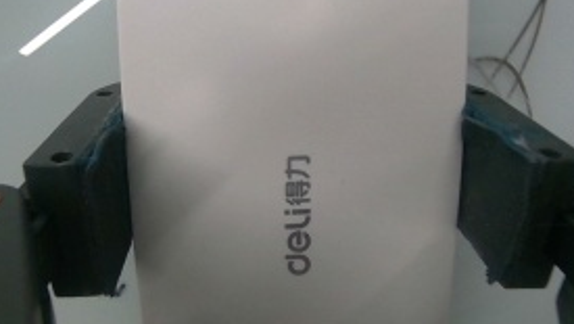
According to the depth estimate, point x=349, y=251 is 100 mm from the camera.
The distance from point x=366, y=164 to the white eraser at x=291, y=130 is 17 mm.
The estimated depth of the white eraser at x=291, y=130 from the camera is 94 mm.
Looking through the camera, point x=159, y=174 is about 94 mm away.
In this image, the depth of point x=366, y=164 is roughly 96 mm.
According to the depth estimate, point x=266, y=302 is 101 mm from the camera.
